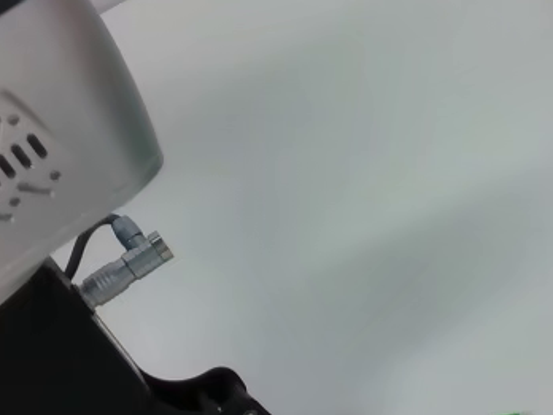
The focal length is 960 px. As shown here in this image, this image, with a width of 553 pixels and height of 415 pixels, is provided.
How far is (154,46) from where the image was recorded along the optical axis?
0.679 metres

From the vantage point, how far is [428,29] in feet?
1.810

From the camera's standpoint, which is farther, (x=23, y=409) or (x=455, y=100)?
(x=455, y=100)

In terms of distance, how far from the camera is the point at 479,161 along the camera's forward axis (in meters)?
0.455

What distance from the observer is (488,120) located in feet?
1.554

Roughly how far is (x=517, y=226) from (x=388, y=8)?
0.709 ft

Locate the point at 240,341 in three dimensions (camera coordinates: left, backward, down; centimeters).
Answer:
(1.6, -44.0, 6.1)

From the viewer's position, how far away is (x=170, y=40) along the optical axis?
67.5 centimetres

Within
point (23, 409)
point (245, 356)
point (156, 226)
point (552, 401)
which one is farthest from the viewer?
point (156, 226)

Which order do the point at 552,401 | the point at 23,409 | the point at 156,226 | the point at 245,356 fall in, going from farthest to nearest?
1. the point at 156,226
2. the point at 245,356
3. the point at 552,401
4. the point at 23,409

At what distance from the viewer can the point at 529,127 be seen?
1.499ft

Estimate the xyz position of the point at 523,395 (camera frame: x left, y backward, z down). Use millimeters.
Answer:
(-93, -354, 70)

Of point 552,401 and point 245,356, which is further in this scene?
point 245,356

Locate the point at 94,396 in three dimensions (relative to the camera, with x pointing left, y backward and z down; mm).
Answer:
(48, -256, 50)

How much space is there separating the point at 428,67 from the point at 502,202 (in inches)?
4.88

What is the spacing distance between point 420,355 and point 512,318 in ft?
0.132

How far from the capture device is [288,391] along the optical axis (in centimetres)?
40.6

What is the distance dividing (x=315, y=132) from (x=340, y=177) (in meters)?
0.046

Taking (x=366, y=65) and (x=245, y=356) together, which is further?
(x=366, y=65)

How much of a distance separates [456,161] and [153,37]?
0.303m

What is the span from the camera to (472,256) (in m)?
0.414

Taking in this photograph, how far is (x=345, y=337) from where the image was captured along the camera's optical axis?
414 millimetres

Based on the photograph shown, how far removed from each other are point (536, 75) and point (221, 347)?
208 millimetres
